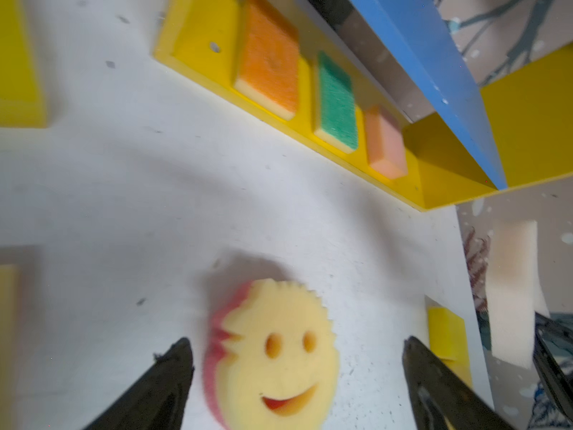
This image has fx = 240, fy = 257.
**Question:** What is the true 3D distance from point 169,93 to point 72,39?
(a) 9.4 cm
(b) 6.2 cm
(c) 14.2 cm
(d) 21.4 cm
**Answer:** (b) 6.2 cm

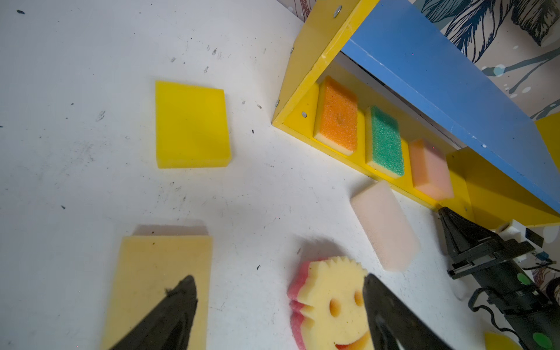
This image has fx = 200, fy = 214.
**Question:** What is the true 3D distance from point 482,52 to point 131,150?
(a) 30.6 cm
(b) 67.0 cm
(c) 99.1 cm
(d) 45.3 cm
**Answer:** (b) 67.0 cm

